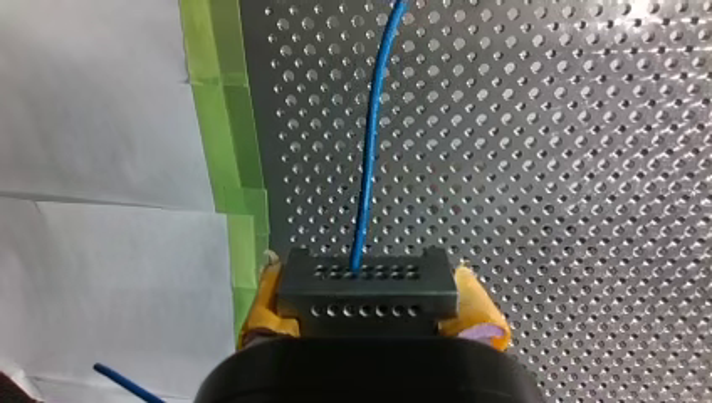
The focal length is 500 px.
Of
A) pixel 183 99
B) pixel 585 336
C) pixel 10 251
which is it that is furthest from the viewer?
pixel 10 251

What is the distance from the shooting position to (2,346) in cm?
60.5

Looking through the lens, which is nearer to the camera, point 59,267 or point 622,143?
point 622,143

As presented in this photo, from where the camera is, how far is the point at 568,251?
45.7 centimetres

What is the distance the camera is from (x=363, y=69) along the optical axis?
0.415 m

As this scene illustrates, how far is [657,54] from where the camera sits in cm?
38.7

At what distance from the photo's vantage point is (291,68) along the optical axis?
16.54 inches

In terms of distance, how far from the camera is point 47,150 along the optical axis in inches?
18.99

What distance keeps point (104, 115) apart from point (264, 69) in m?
0.157

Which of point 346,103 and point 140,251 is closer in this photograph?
point 346,103

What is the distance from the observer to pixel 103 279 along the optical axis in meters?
0.537

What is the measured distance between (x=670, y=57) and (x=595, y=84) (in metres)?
0.057

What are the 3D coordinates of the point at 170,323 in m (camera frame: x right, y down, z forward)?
(-0.202, 0.116, 0.547)

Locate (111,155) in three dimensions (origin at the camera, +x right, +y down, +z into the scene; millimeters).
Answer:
(-230, -56, 473)

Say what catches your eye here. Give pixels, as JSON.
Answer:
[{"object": "blue cable", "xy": [373, 143]}, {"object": "black connector", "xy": [366, 284]}]

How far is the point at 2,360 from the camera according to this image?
61.7 cm

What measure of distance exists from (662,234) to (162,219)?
18.04 inches

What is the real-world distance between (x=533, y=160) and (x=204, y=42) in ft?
0.958
